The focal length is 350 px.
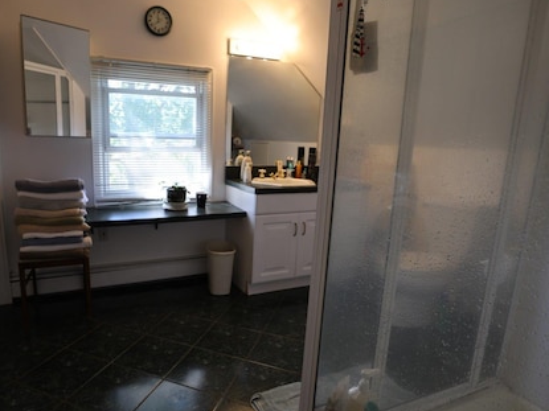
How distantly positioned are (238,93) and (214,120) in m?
0.32

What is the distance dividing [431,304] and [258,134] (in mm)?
2422

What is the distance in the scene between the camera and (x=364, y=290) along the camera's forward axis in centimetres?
107

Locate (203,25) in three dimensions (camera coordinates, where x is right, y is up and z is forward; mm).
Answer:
(-593, 1447, 2766)

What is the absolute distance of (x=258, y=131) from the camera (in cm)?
312

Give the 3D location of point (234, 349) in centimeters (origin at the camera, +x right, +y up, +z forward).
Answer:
(-25, -87, 205)

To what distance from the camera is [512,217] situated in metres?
0.82

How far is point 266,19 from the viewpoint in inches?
115

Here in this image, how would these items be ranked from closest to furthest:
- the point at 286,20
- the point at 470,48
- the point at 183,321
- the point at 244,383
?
1. the point at 470,48
2. the point at 244,383
3. the point at 183,321
4. the point at 286,20

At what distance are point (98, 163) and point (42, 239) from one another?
0.79m

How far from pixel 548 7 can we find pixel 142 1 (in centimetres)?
259

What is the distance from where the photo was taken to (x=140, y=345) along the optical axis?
1.99 m

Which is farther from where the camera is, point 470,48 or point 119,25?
point 119,25

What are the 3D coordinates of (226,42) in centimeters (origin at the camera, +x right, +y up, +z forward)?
(-42, 135, 288)

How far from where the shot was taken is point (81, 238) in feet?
6.91

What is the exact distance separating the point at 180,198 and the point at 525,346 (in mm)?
2303

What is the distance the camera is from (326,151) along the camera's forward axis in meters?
1.11

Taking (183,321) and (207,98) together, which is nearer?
(183,321)

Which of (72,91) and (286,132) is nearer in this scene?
(72,91)

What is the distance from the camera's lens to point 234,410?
1.58 metres

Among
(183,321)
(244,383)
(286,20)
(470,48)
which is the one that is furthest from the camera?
(286,20)

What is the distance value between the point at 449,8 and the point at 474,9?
58mm

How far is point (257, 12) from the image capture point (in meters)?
2.92
